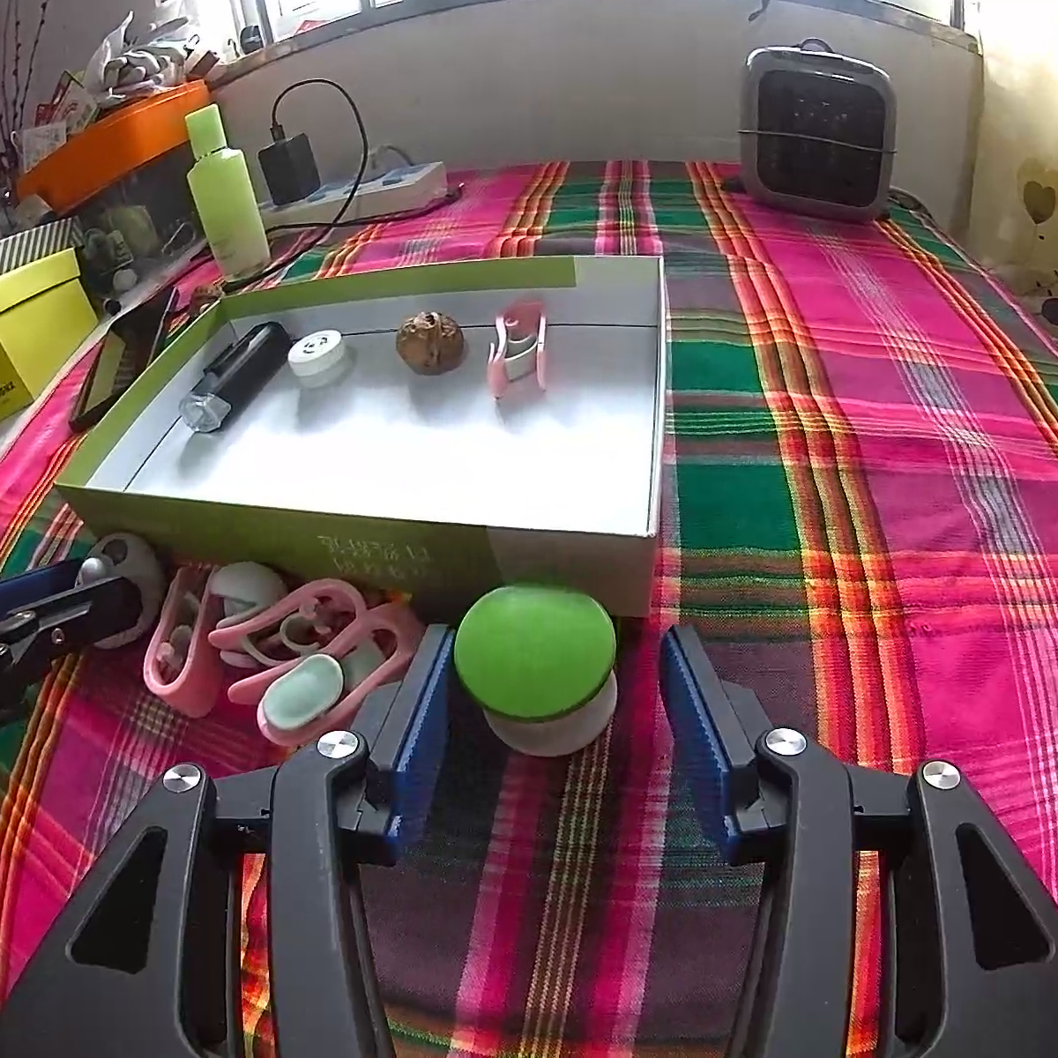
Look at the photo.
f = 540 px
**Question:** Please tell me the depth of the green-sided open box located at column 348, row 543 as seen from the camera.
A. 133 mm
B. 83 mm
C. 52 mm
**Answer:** A

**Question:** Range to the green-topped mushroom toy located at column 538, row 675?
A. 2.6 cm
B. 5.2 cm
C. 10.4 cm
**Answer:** C

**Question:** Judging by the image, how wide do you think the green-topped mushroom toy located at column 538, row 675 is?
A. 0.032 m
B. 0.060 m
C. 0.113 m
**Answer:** A

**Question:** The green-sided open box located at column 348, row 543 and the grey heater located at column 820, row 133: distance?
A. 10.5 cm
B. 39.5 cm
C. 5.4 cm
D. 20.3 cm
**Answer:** B

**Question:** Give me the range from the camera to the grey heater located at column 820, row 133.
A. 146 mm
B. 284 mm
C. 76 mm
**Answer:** B

